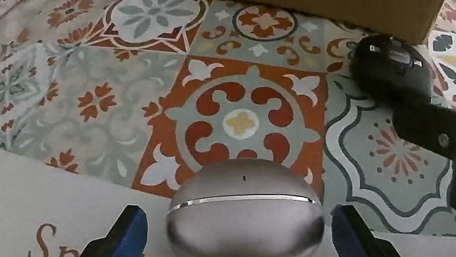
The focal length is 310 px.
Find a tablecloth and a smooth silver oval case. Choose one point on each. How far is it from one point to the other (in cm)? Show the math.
Tablecloth: pixel (84, 101), depth: about 17.7 cm
Smooth silver oval case: pixel (245, 230), depth: about 10.5 cm
Offset across the image: about 11.5 cm
Depth offset = 17.7 - 10.5 = 7.2 cm
Straight-line distance = sqrt(offset across the image^2 + depth offset^2) = sqrt(11.5^2 + 7.2^2) = 13.6 cm
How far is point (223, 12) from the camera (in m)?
0.229
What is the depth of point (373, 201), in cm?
14.0
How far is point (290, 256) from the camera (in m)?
0.105
